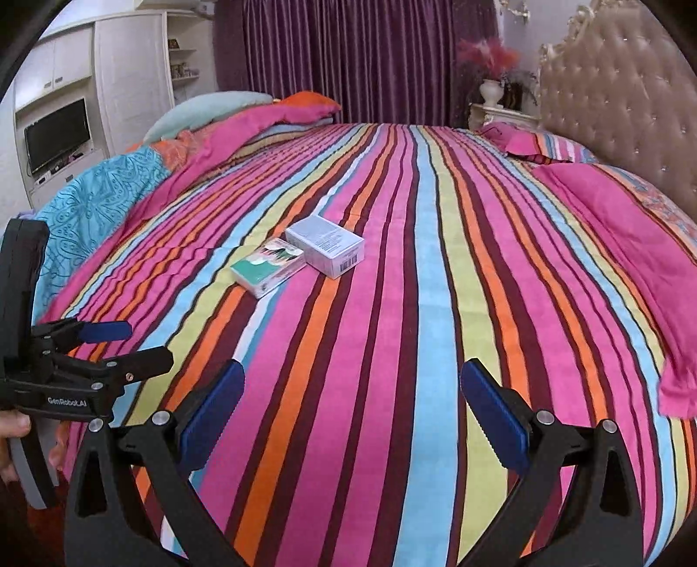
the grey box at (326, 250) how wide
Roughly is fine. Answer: About 5 centimetres.
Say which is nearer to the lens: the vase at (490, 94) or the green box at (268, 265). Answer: The green box.
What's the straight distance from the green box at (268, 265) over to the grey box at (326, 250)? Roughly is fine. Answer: About 6 centimetres.
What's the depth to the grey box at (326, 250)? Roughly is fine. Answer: About 26 centimetres.
